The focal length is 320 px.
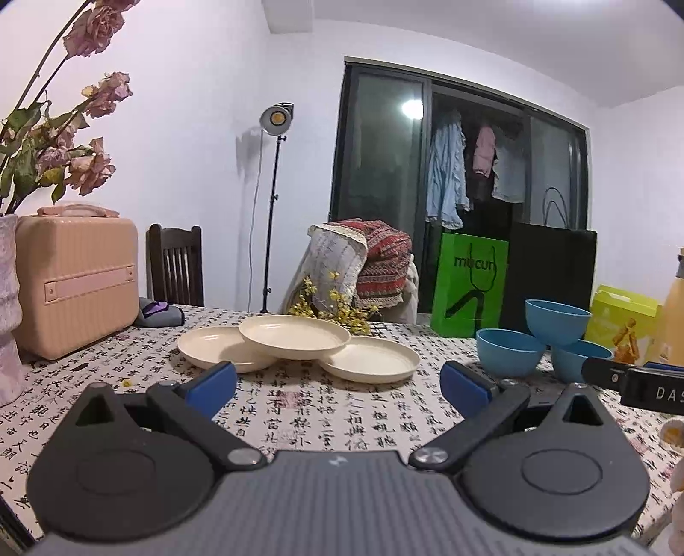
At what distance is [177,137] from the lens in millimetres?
1024

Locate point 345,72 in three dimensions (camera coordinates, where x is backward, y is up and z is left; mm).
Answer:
(-2089, 1637, -37)

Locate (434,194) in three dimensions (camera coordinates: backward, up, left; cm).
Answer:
(-286.0, 85.1, -89.2)

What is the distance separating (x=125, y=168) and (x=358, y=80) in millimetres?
2032

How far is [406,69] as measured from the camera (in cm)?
206.6

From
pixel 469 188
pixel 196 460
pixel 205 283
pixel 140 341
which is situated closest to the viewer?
pixel 196 460

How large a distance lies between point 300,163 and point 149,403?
2.19 m

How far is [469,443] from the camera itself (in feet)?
0.21

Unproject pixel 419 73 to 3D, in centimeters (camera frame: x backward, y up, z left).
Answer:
(-210.4, 168.6, -63.1)

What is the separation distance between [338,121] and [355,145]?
0.23 meters

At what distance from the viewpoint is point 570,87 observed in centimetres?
208.2

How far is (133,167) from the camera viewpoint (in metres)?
0.78

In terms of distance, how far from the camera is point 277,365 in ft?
1.79

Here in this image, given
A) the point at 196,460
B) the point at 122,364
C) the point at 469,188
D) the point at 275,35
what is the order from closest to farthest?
the point at 196,460 → the point at 122,364 → the point at 275,35 → the point at 469,188

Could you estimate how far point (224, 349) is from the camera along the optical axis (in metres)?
0.58

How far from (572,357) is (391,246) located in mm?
980

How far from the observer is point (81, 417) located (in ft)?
0.21

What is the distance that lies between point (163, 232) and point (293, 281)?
0.68 meters

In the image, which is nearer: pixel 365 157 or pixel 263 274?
pixel 263 274

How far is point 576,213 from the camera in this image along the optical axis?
235.5 centimetres

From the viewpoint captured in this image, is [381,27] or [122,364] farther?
[381,27]

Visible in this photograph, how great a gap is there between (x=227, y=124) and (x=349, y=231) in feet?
3.10

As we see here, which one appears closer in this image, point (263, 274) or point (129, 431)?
point (129, 431)
